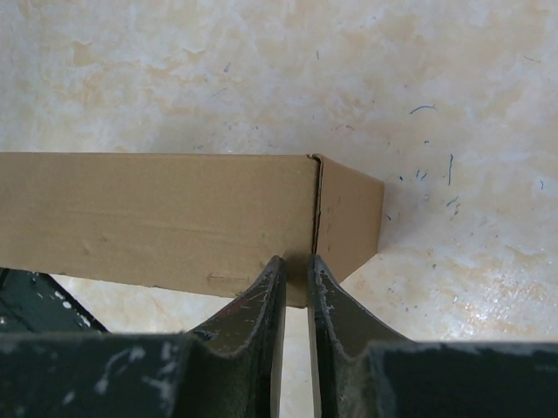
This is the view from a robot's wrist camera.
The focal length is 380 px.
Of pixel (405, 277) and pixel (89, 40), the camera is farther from pixel (89, 40).
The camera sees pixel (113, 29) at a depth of 16.6 in.
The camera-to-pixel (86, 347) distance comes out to 1.3 in.
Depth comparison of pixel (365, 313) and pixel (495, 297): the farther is pixel (495, 297).
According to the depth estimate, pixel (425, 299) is 11.8 in from the camera.
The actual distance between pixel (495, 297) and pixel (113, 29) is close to 18.1 in.
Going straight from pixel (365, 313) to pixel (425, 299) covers 9.3 in.
